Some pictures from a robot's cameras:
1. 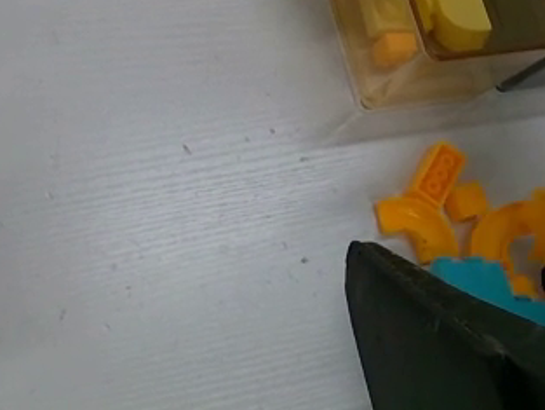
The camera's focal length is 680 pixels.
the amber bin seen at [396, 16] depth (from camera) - 32cm
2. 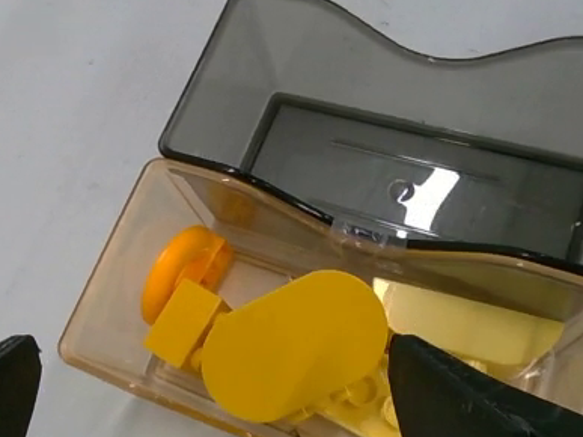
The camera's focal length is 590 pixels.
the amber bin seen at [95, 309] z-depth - 20cm
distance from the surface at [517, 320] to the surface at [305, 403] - 8cm
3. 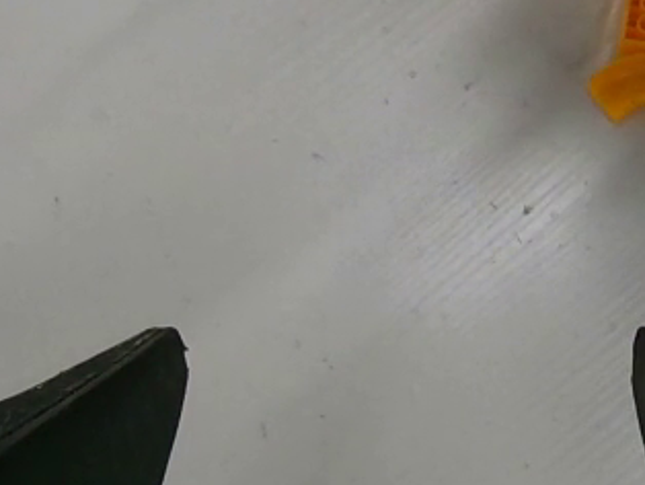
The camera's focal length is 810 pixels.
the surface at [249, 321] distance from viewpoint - 27cm
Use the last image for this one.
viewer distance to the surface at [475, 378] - 25cm
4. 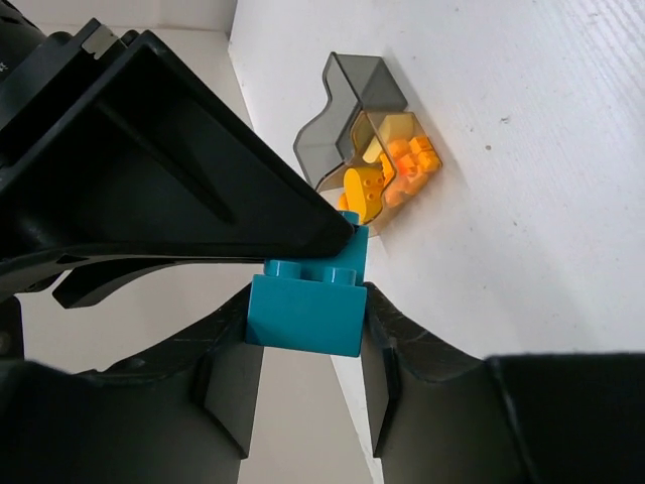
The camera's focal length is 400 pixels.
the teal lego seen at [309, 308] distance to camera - 11cm
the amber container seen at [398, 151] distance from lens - 40cm
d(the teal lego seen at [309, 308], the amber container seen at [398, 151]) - 32cm
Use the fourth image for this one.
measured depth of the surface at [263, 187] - 12cm
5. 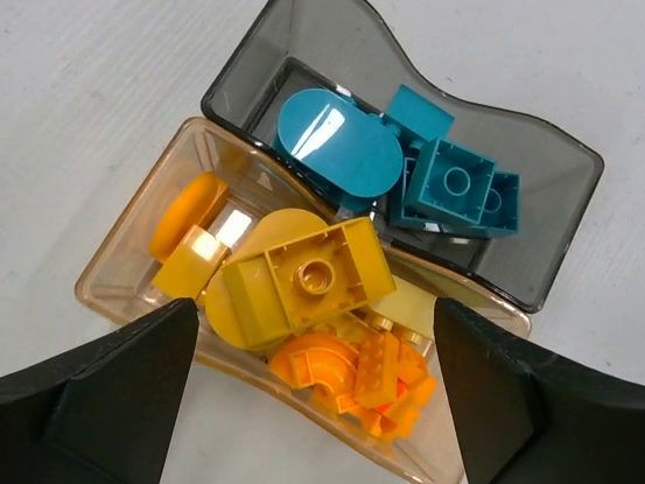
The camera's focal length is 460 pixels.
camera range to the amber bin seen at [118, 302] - 17cm
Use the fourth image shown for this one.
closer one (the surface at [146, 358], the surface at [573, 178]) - the surface at [146, 358]
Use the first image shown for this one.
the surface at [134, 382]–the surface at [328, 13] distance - 21cm
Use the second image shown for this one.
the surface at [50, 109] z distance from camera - 32cm
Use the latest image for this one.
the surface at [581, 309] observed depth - 26cm
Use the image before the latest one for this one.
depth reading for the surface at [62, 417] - 4cm
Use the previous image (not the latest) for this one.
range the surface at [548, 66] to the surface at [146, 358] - 33cm
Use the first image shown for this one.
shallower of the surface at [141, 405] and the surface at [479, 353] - the surface at [479, 353]
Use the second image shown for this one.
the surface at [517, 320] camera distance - 20cm
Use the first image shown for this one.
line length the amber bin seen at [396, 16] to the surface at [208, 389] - 19cm
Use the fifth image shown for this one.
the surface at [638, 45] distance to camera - 29cm
